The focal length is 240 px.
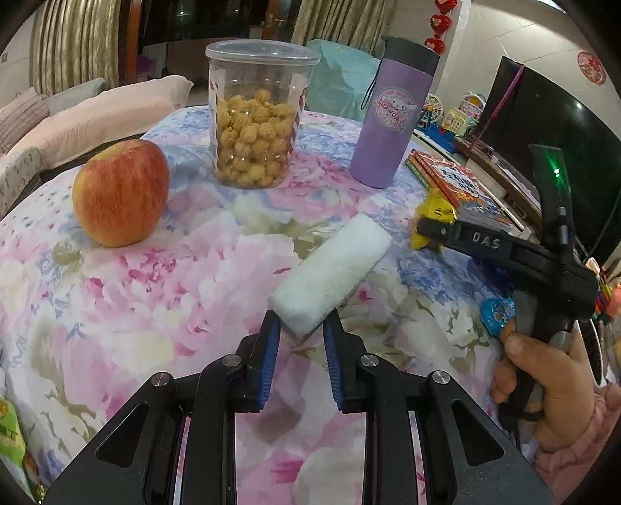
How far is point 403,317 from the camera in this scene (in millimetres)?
162

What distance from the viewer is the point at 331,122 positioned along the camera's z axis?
432 mm

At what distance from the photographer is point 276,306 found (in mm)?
105

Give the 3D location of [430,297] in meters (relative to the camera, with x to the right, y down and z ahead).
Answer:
(0.113, 0.036, 0.181)

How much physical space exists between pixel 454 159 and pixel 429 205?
1.438m

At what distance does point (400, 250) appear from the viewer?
8.53 inches

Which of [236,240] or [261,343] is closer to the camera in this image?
[261,343]

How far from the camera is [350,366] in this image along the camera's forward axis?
0.074m

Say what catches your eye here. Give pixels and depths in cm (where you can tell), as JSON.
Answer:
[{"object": "foam", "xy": [330, 272], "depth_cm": 11.8}, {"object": "black television", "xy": [543, 128]}]

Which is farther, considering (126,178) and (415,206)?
(415,206)

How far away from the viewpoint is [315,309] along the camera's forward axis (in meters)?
0.105

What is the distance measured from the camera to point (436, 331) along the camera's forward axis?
158 mm

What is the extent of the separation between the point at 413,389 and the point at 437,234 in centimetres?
15.3

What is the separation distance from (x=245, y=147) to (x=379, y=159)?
160 mm

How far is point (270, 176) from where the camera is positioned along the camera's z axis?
0.780 ft

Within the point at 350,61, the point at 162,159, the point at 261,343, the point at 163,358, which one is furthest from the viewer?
the point at 350,61

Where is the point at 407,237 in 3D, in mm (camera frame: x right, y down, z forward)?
(114, -19, 233)

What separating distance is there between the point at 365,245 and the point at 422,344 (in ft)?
0.297
